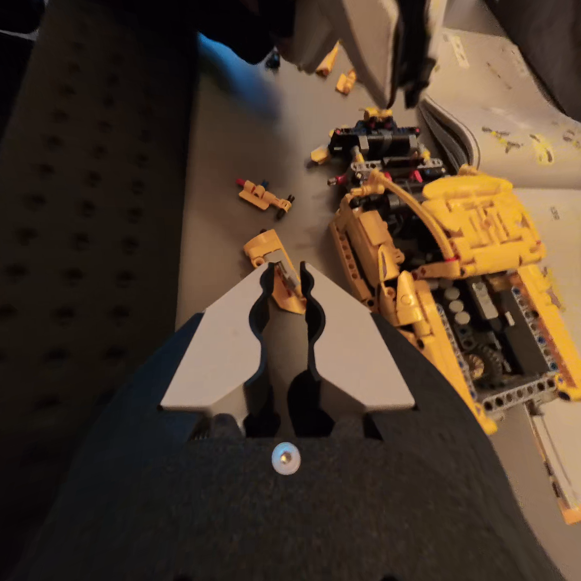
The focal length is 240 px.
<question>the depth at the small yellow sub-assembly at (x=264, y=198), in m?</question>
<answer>0.19 metres</answer>
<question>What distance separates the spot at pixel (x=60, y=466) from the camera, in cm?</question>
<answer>11 centimetres</answer>
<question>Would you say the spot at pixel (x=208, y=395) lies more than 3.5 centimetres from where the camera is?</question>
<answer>yes</answer>
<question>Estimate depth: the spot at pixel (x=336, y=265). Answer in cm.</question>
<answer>19 centimetres</answer>
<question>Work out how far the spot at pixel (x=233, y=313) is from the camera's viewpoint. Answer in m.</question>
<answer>0.10 metres</answer>
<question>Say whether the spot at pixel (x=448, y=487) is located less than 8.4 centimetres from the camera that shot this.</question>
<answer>yes</answer>
